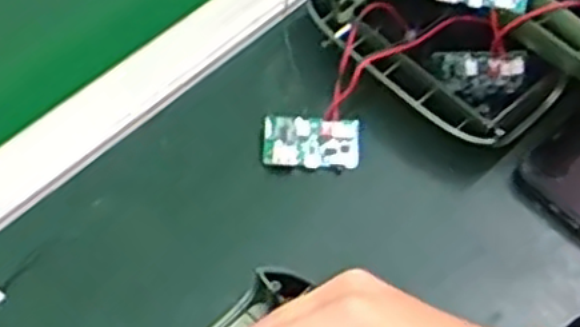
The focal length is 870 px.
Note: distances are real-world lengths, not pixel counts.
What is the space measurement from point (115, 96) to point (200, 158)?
0.274ft

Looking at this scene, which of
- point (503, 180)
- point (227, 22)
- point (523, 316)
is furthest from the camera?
point (227, 22)

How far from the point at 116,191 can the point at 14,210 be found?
0.055 metres

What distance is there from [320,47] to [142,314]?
196 millimetres

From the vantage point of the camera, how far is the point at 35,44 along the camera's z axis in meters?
1.225

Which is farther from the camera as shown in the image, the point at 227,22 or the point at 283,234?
the point at 227,22

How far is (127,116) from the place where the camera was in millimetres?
526

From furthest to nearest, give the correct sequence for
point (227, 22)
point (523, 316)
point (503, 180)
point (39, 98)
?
point (39, 98) → point (227, 22) → point (503, 180) → point (523, 316)

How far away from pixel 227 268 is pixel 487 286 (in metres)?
0.144

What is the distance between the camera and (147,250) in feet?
1.587

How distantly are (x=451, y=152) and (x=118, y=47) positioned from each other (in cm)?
85.7

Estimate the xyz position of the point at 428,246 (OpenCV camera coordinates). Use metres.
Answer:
(0.078, 0.047, 0.485)

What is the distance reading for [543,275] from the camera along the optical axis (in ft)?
1.544

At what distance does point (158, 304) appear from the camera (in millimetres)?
471

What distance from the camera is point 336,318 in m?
0.334

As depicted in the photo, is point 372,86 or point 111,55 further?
point 111,55

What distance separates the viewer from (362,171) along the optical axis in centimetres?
50.8

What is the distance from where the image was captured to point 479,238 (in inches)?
19.02

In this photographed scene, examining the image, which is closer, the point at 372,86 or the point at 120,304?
the point at 120,304

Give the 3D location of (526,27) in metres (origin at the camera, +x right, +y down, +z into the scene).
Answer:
(0.134, -0.077, 0.486)

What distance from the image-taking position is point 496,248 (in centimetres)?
48.1

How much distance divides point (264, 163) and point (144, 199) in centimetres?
7.1

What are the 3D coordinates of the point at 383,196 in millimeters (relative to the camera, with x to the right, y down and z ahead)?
(54, 19, 501)
